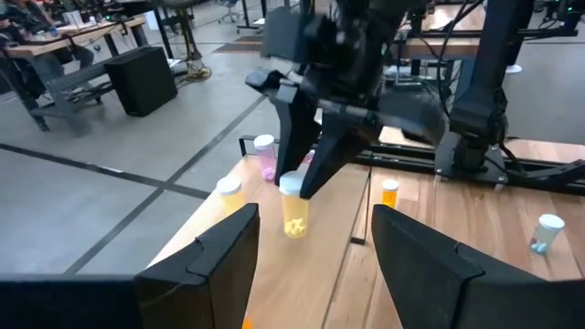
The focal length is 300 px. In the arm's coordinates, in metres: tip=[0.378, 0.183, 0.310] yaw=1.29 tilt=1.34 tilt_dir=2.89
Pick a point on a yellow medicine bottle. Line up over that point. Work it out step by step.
Yellow medicine bottle: at (294, 219)
Going straight down, the gripper lands: below the picture
Offset right in the picture ≈ -0.022 m
Offset up in the picture ≈ 0.110 m
Picture right, in the arm's axes = (cos(yaw), sin(yaw)) = (cos(1.29), sin(1.29)) = (0.277, 0.961)
Picture up, in the arm's axes = (-sin(yaw), cos(yaw)) = (-0.961, 0.277)
Move = offset right × picture right + offset up × picture up = -0.022 × (0.277, 0.961) + 0.110 × (-0.961, 0.277) = (-0.112, 0.009) m
Goal = tip + move = (0.378, 0.183) + (-0.112, 0.009) = (0.266, 0.192) m
Length of the move = √((-0.112)² + 0.009²) = 0.112 m
Lined up before the move (within 0.02 m)? 0.112 ≥ 0.02, so no
